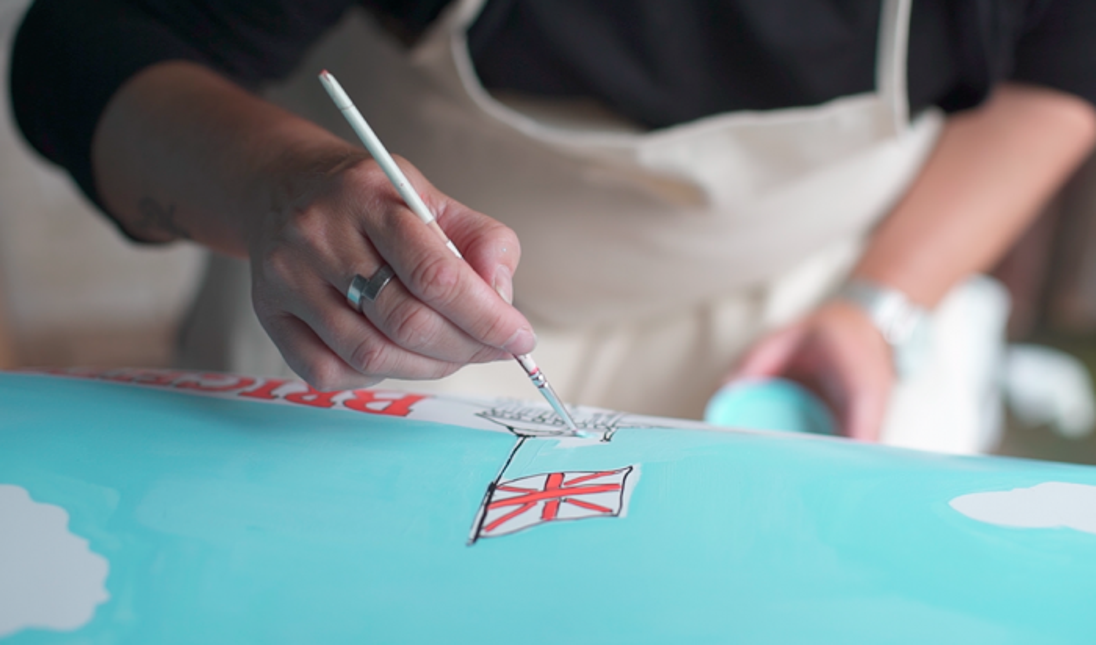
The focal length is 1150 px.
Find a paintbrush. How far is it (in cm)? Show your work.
Position in the image: (429, 223)
Opposite edges: (323, 72), (580, 436)
Span in the image = √((580 - 323)² + (436 - 72)²) = 446 px
Real span ≈ 15.8 cm
Distance from the camera = focal length · real span / span in the image = 1150 · 15.8 / 446 = 40.7 cm
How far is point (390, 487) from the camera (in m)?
0.410
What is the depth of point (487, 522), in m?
0.389
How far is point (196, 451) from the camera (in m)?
0.432
